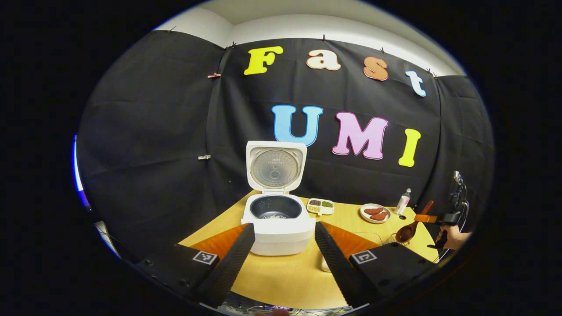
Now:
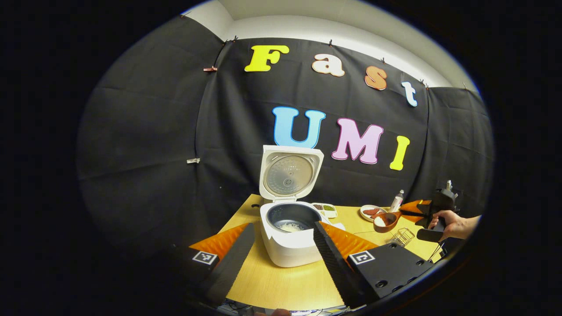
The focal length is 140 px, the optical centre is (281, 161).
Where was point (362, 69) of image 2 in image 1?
[359, 60]
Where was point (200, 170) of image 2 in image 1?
[211, 165]
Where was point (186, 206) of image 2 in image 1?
[197, 196]
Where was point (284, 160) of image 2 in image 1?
[267, 154]
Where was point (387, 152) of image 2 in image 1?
[395, 147]
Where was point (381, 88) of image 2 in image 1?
[382, 79]
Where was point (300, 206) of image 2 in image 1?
[286, 198]
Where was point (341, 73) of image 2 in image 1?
[337, 66]
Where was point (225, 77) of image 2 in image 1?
[228, 82]
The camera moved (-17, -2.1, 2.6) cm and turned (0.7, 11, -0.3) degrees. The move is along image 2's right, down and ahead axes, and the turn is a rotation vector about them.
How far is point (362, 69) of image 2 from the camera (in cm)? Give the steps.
Match in image 1: (359, 60)
Lens distortion: too large to triangulate
Depth ≈ 69.4 cm
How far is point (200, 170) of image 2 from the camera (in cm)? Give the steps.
Match in image 1: (211, 165)
Lens distortion: too large to triangulate
Depth ≈ 84.0 cm
